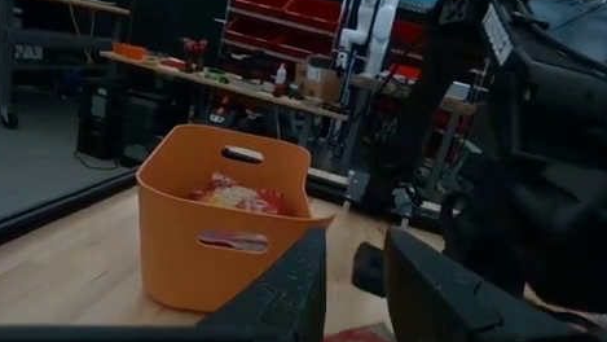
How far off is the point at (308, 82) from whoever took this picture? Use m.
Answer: 3.180 metres
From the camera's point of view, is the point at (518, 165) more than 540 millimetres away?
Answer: nope
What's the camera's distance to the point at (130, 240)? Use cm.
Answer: 49.5 centimetres
